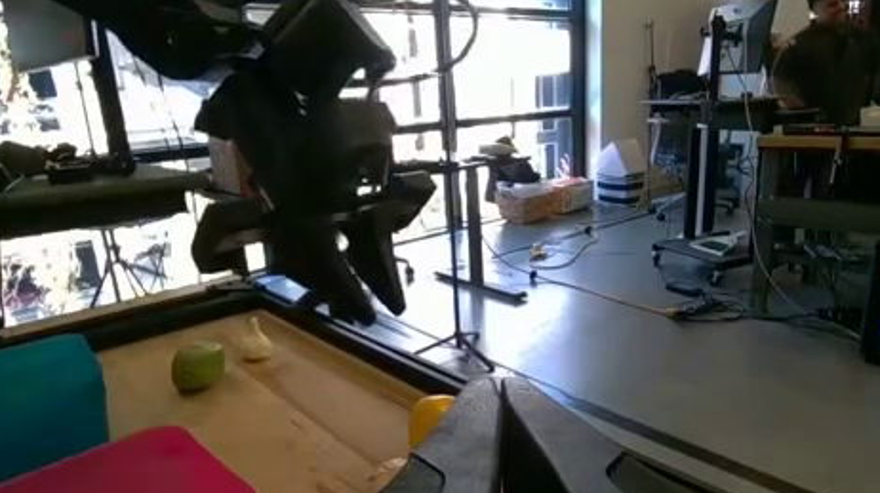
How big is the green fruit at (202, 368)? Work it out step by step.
Actual size ≈ 4.5 cm
Opposite edges: (172, 368), (223, 368)
Apparent size = 223 - 172 = 51 px
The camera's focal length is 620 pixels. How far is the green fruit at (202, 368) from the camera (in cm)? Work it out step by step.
Distance from the camera = focal length * actual size / apparent size = 620 * 4.5 / 51 = 54.7 cm
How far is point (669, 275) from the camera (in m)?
3.50
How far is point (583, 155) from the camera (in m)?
4.83
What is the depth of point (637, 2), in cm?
444.5
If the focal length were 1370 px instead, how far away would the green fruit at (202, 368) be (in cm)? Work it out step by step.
Distance from the camera = focal length * actual size / apparent size = 1370 * 4.5 / 51 = 120.9 cm
